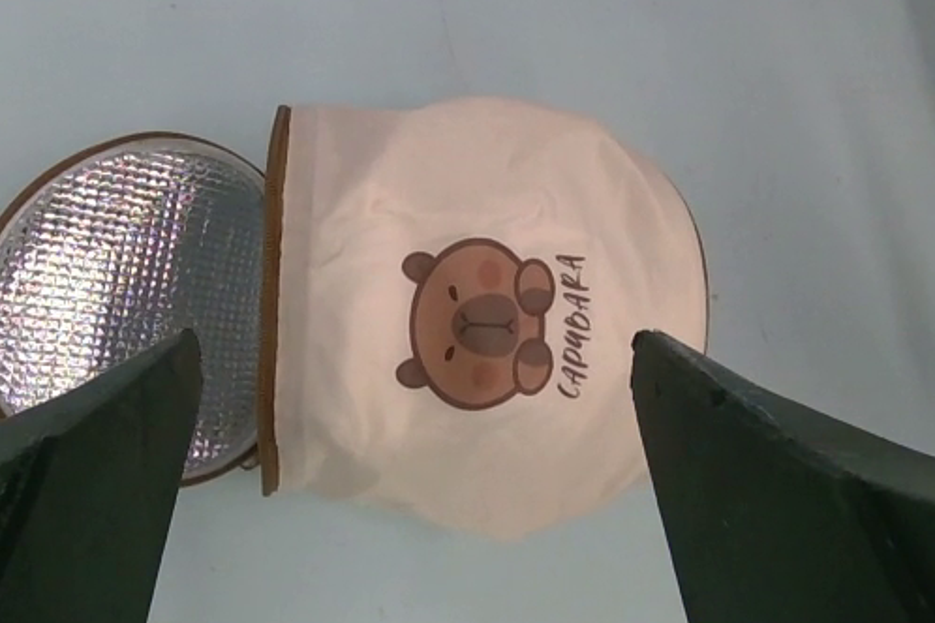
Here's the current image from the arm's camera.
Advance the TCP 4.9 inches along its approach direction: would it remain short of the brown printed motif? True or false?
false
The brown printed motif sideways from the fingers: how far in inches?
0.9 inches to the right
